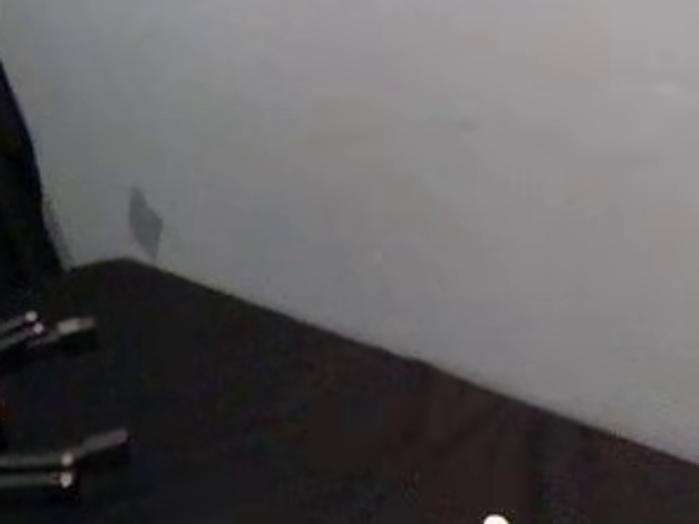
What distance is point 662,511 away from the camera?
46.3cm

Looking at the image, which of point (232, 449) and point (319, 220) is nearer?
point (232, 449)

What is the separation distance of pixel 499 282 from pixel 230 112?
26.6cm

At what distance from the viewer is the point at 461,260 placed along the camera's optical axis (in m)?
0.588

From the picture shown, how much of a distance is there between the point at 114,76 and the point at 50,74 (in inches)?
4.84

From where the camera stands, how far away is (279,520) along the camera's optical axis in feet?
1.725

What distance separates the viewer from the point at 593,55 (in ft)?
1.479

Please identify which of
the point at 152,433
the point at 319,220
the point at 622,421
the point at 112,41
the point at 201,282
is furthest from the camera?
the point at 201,282

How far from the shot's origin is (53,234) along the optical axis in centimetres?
108.9

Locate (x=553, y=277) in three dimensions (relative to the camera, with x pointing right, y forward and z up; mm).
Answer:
(119, 533, -9)

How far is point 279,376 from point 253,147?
17.4 cm

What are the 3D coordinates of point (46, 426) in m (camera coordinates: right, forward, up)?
(-0.214, 0.686, -0.118)

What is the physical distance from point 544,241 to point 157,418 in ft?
0.995

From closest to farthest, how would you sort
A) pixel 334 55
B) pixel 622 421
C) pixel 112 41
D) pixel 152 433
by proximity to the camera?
pixel 622 421
pixel 334 55
pixel 152 433
pixel 112 41

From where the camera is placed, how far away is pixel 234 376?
691 mm

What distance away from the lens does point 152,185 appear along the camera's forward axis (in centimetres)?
86.6

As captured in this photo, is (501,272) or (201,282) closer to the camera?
(501,272)

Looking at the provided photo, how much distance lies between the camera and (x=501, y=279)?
568 mm

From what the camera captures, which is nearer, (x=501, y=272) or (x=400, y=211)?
(x=501, y=272)

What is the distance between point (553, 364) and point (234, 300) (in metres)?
0.331

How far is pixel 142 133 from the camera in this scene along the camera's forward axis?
0.836 meters

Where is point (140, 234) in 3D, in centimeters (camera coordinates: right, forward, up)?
(-19.9, 92.5, 2.6)

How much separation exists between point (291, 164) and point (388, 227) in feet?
0.326
